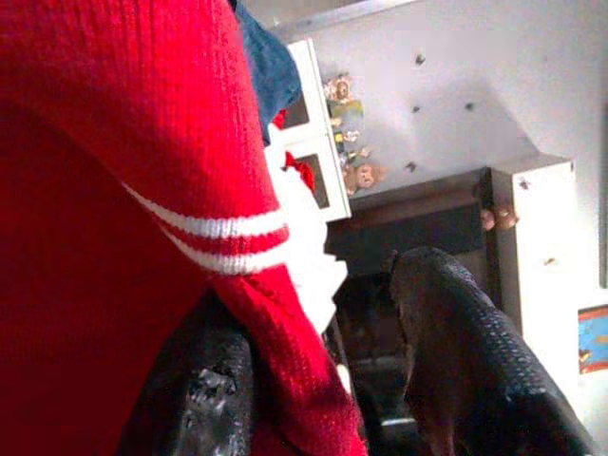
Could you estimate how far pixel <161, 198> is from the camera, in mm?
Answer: About 63 mm from the camera.
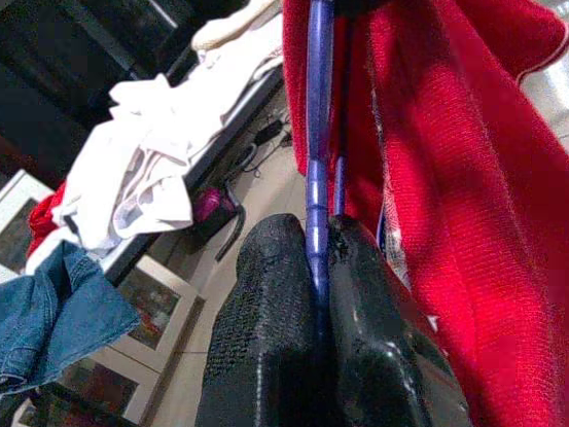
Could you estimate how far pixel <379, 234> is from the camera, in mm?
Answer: About 122 mm from the camera.
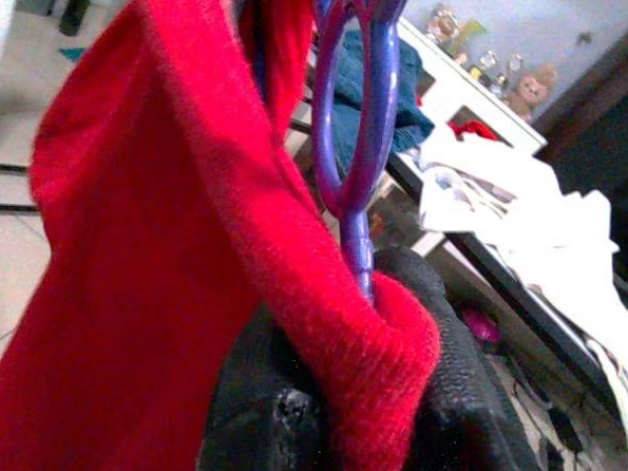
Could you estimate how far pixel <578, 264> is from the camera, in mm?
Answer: About 583 mm from the camera.
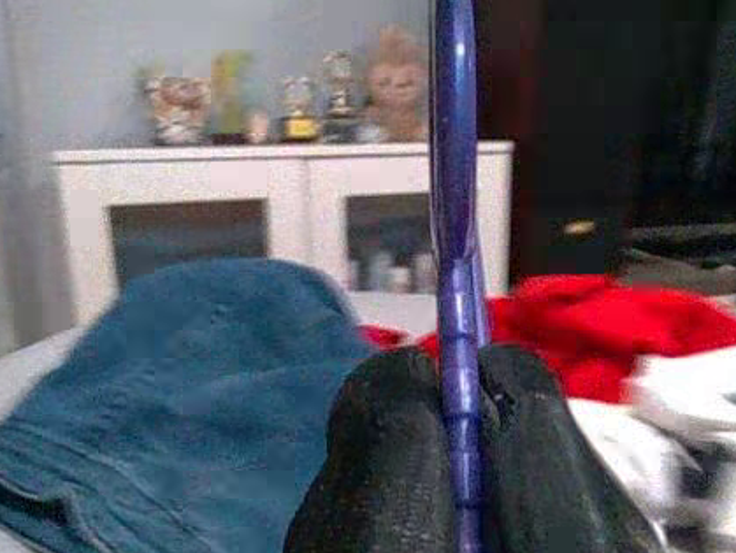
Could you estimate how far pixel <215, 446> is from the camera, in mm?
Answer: About 357 mm from the camera.
